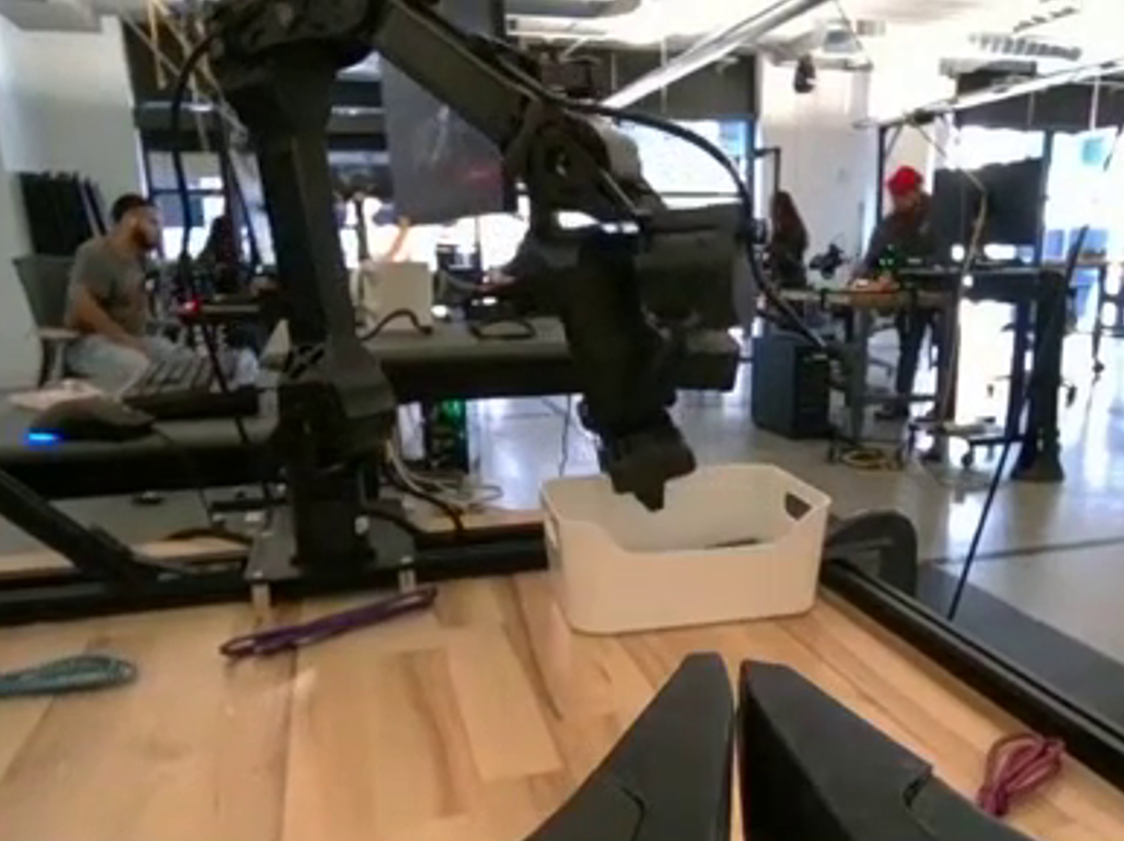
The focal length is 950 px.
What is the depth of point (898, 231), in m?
4.487
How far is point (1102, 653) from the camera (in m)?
2.480
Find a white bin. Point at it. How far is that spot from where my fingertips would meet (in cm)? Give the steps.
Where the fingertips would meet: pixel (743, 687), depth ≈ 10.9 cm
White bin: pixel (700, 563), depth ≈ 64.2 cm
Ahead = object depth - fingertip depth = 64.2 - 10.9 = 53.3 cm
Right of the fingertips ≈ 2.2 cm
Down from the fingertips ≈ 0.6 cm
Straight-line distance = √(ahead² + right² + down²) = √(53.3² + 2.2² + 0.6²) = 53.3 cm
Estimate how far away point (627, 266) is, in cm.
58.6
